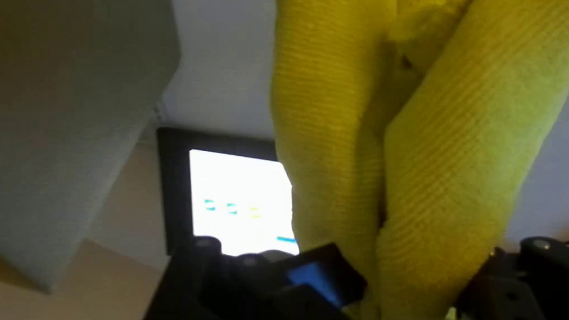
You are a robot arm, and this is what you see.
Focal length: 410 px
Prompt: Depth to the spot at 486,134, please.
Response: 3.7 in or so.

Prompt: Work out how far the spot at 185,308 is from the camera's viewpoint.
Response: About 3.8 in from the camera.

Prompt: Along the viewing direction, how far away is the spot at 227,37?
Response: The spot at 227,37 sits about 16.5 in away.

